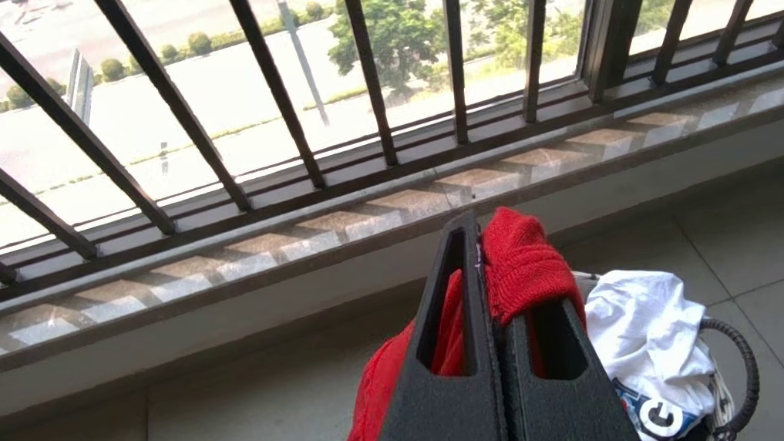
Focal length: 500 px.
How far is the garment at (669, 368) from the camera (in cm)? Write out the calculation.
Physical size ≈ 21.8 cm
Opposite edges: (620, 271), (697, 421)
Size in the image = √((697 − 620)² + (421 − 271)²) = 169 px
Depth = focal length × physical size / size in the image = 500 × 21.8 / 169 = 64.5 cm
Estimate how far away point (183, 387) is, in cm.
100.3
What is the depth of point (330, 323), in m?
1.049
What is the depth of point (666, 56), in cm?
91.2
